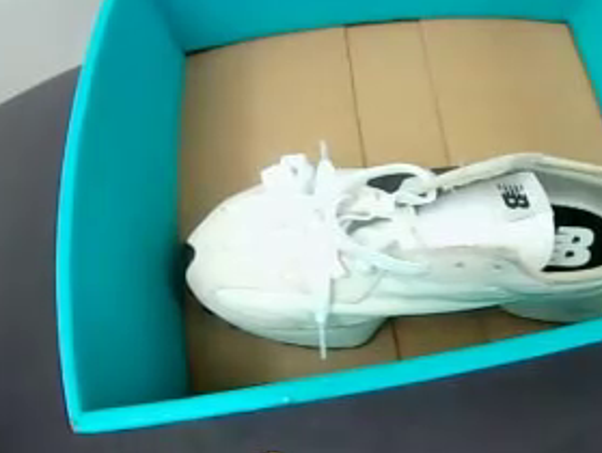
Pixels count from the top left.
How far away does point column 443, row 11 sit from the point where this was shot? ~0.36 meters
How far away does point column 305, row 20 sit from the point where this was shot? ~0.36 meters
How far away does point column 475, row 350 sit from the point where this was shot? ~0.15 meters
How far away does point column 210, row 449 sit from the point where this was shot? ~0.29 meters
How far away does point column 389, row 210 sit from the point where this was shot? ~0.23 meters
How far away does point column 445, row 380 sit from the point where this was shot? ~0.28 meters
